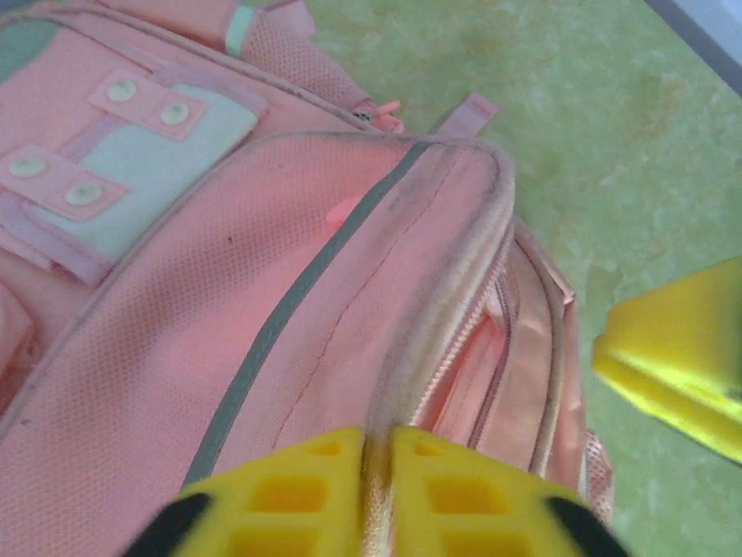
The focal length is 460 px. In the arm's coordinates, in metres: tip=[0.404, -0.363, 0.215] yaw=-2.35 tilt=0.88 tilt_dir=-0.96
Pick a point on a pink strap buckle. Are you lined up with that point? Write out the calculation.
Pink strap buckle: at (60, 186)
Going straight down, the gripper lands at: (376, 420)
Gap right in the picture ≈ -0.138 m
Gap up in the picture ≈ 0.115 m
Picture right, in the arm's axes = (cos(yaw), sin(yaw)) = (cos(-2.35), sin(-2.35)) = (-0.703, -0.711)
Picture up, in the arm's axes = (-sin(yaw), cos(yaw)) = (0.711, -0.703)
Move = gap right × picture right + gap up × picture up = -0.138 × (-0.703, -0.711) + 0.115 × (0.711, -0.703) = (0.179, 0.017) m
Goal = tip + move = (0.404, -0.363) + (0.179, 0.017) = (0.583, -0.346) m
Distance to move = √(0.179² + 0.017²) = 0.180 m
Lined up (within 0.02 m)? 0.180 ≥ 0.02, so no
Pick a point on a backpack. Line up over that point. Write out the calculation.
Backpack: at (215, 203)
Going straight down, the gripper lands at: (376, 420)
Gap right in the picture ≈ -0.056 m
Gap up in the picture ≈ 0.098 m
Picture right, in the arm's axes = (cos(yaw), sin(yaw)) = (cos(-2.35), sin(-2.35)) = (-0.703, -0.711)
Picture up, in the arm's axes = (-sin(yaw), cos(yaw)) = (0.711, -0.703)
Move = gap right × picture right + gap up × picture up = -0.056 × (-0.703, -0.711) + 0.098 × (0.711, -0.703) = (0.109, -0.029) m
Goal = tip + move = (0.404, -0.363) + (0.109, -0.029) = (0.513, -0.392) m
Distance to move = √(0.109² + (-0.029)²) = 0.113 m
Lined up before the move (within 0.02 m)? 0.113 ≥ 0.02, so no
